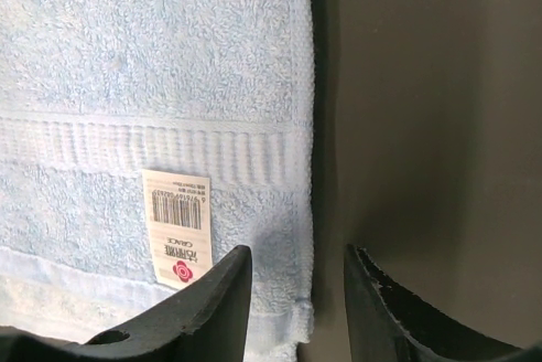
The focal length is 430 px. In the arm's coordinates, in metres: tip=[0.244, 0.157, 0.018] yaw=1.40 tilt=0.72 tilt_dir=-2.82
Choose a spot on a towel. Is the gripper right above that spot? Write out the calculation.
Towel: pixel (121, 51)
Going straight down, the gripper lands at: (302, 249)
Gap right in the image: about -0.069 m
Gap up in the image: about 0.068 m
Image right, in the arm's axes = (cos(yaw), sin(yaw)) = (cos(1.40), sin(1.40)) = (0.170, 0.985)
Image up, in the arm's axes = (-sin(yaw), cos(yaw)) = (-0.985, 0.170)
Move = gap right * image right + gap up * image up = -0.069 * (0.170, 0.985) + 0.068 * (-0.985, 0.170) = (-0.079, -0.056) m
Target = tip + move = (0.244, 0.157) + (-0.079, -0.056) = (0.165, 0.101) m
Distance to move = sqrt((-0.079)^2 + (-0.056)^2) = 0.097 m
Lined up (within 0.02 m)? 0.097 >= 0.02, so no
